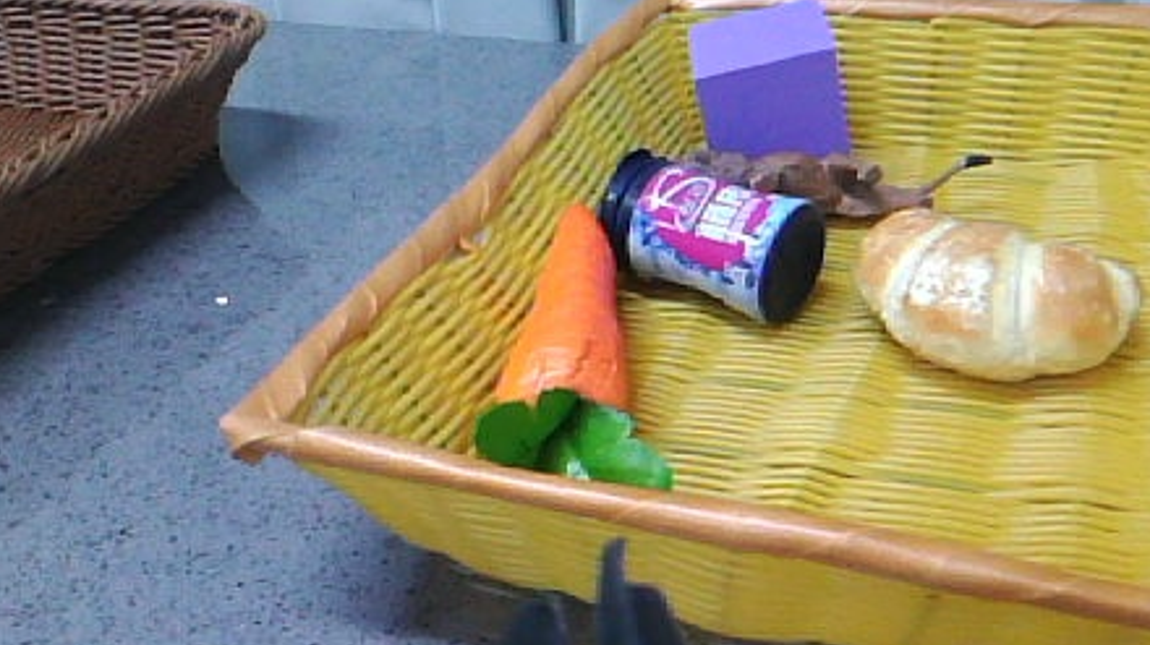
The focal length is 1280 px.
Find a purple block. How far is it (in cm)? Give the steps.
Position in the image: (764, 77)
Endpoints: (696, 95), (841, 73)
Apparent size = sqrt((841 - 696)^2 + (95 - 73)^2) = 147 px
Real size ≈ 6.0 cm
Distance from the camera = focal length * real size / apparent size = 1280 * 6.0 / 147 = 52.2 cm
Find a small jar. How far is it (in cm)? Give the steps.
Position in the image: (714, 236)
Endpoints: (603, 206), (820, 272)
Apparent size = sqrt((820 - 603)^2 + (272 - 206)^2) = 227 px
Real size ≈ 8.8 cm
Distance from the camera = focal length * real size / apparent size = 1280 * 8.8 / 227 = 49.6 cm
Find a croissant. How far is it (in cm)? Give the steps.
Position in the image: (991, 298)
Endpoints: (859, 260), (1124, 341)
Apparent size = sqrt((1124 - 859)^2 + (341 - 260)^2) = 277 px
Real size ≈ 9.2 cm
Distance from the camera = focal length * real size / apparent size = 1280 * 9.2 / 277 = 42.5 cm
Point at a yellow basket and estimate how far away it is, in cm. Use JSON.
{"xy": [835, 531], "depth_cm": 28.6}
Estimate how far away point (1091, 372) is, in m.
0.447
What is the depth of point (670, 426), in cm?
43.6
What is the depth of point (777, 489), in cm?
40.3
